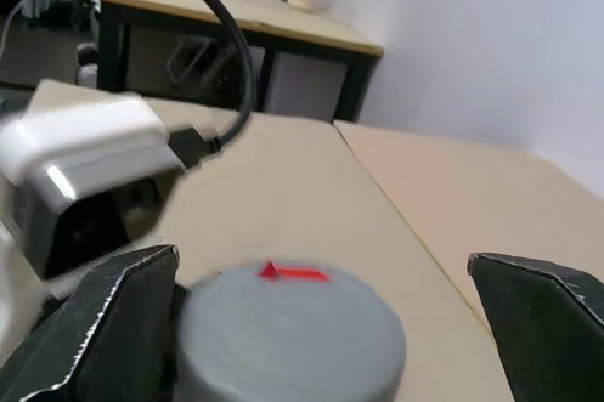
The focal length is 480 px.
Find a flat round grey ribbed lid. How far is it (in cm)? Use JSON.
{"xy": [291, 334], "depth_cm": 8.8}
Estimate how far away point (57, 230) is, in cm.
11.7
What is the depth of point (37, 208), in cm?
11.7
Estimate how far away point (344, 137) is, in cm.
66.7
